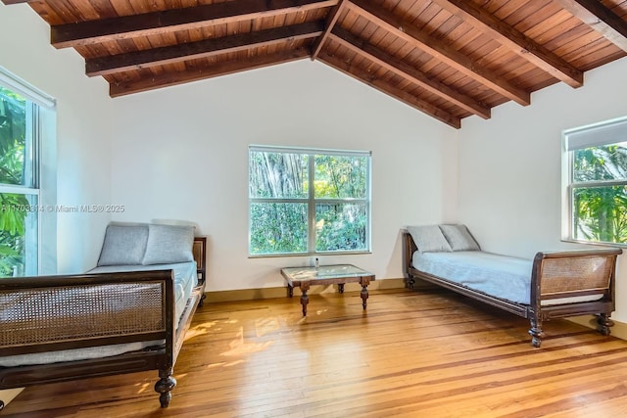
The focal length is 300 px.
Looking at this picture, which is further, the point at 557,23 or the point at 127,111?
the point at 127,111

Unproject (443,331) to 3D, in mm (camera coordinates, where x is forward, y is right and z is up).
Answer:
(2914, 1267, -1195)

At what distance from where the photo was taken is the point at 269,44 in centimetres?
338

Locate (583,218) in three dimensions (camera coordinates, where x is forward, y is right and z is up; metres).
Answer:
(3.13, 2.83, -0.10)

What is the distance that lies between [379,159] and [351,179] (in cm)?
52

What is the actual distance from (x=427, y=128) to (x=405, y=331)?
308 centimetres

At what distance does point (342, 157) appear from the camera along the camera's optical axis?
4.30 meters

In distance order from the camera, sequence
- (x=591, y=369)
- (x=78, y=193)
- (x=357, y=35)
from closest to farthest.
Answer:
(x=591, y=369), (x=78, y=193), (x=357, y=35)

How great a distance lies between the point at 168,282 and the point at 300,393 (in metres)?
1.10

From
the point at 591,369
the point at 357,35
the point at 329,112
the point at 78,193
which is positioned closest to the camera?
the point at 591,369

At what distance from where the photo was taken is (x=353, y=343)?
8.70 ft

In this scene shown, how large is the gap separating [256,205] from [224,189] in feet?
1.47

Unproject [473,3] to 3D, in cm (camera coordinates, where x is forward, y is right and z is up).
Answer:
(260, 139, 179)

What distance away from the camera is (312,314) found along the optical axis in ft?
11.0

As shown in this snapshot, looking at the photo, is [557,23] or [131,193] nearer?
[557,23]

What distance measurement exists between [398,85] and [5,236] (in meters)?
4.45

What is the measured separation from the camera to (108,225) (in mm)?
3336

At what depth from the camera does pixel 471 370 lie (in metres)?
2.20

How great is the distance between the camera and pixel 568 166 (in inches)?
128

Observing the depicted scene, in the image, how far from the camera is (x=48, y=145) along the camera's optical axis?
7.71 ft

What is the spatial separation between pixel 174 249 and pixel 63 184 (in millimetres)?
1177

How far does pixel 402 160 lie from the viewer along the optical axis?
4.47 meters

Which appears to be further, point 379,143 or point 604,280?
point 379,143
